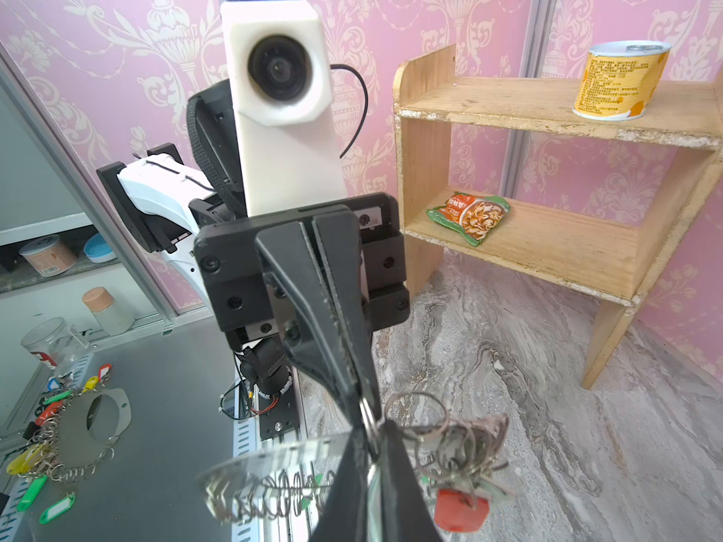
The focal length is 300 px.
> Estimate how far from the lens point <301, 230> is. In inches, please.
5.1 in.
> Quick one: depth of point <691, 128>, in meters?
0.300 m.
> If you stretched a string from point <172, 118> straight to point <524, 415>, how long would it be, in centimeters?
83.8 cm.
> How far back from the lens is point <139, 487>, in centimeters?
53.7 cm.
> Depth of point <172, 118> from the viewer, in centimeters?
60.1 cm.
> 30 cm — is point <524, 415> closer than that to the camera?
No.
